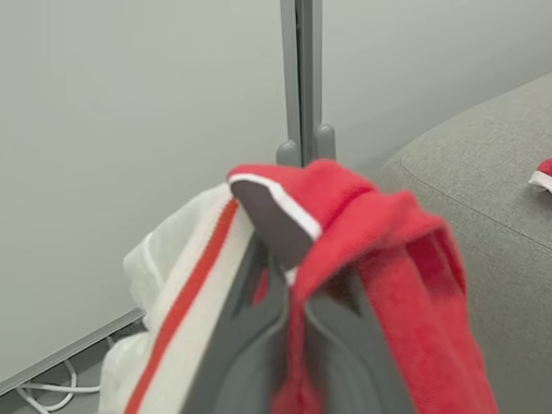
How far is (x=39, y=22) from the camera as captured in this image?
0.543 meters

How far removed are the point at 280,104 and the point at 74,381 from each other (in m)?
0.502

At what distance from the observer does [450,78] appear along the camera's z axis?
3.338 feet

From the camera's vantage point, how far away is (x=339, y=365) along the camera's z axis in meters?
0.072

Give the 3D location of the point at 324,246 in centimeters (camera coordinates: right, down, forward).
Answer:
(0.8, 0.7, 8.7)

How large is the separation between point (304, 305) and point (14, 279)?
2.136ft

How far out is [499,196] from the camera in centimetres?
49.5

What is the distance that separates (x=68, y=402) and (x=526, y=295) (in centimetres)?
62.3

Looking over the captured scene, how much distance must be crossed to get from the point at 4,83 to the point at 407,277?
1.839 feet

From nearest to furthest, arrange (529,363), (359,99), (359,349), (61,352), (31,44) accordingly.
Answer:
(359,349), (529,363), (31,44), (61,352), (359,99)

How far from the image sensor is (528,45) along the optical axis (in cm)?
113.0

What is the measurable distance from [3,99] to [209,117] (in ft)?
0.830

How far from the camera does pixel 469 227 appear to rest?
19.65 inches

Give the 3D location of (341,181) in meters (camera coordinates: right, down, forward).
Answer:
(0.012, -0.005, 0.096)

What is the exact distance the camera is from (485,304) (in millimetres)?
488

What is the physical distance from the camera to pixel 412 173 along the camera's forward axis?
570 millimetres

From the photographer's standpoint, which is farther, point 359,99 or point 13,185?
point 359,99

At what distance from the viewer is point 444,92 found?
1.021 metres

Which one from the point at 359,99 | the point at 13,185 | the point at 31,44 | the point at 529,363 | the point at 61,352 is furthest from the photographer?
the point at 359,99

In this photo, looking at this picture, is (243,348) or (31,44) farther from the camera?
(31,44)

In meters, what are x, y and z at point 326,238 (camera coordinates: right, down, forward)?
(0.009, 0.005, 0.088)

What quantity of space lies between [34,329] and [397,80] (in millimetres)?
689
